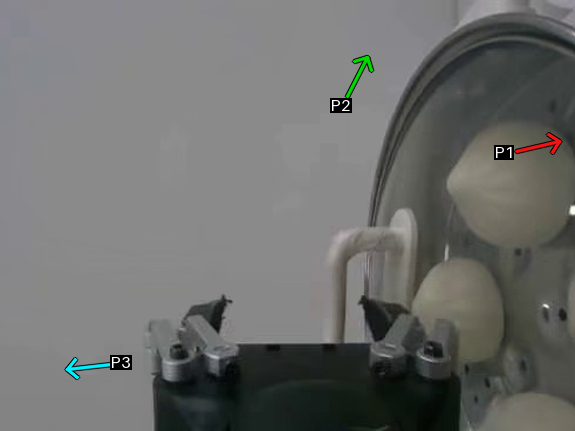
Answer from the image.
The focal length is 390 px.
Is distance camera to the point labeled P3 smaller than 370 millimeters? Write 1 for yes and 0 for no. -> 0
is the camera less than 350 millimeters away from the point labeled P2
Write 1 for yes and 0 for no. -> 0
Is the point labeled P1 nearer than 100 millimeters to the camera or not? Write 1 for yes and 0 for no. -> 0
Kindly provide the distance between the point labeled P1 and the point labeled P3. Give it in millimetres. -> 607 millimeters
